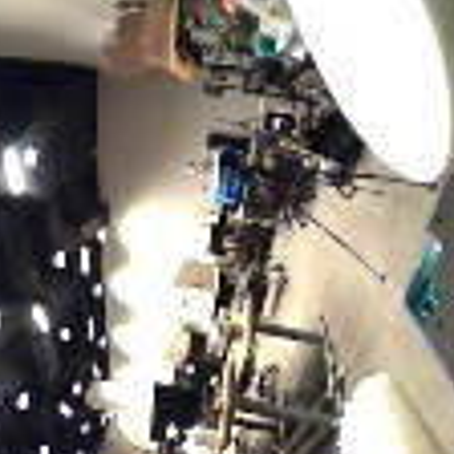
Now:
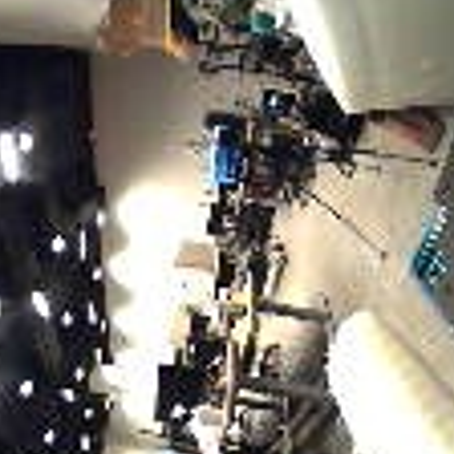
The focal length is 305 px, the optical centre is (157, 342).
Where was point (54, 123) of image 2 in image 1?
[59, 138]
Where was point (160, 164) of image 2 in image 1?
[162, 183]
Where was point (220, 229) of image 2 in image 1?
[221, 249]
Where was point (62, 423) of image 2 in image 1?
[58, 438]
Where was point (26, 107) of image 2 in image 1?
[31, 121]
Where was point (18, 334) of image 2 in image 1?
[17, 345]
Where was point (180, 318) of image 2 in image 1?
[179, 336]
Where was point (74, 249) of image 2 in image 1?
[76, 265]
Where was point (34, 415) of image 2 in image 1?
[30, 428]
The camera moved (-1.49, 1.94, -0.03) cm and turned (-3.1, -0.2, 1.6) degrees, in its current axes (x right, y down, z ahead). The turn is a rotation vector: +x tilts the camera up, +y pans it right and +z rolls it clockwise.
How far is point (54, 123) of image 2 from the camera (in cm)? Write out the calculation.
In image 1: (59, 138)
Lens distortion: too large to triangulate
Depth ~ 407.8 cm
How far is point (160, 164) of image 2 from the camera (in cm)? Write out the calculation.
In image 1: (162, 183)
Lens distortion: too large to triangulate
Depth ~ 503.2 cm
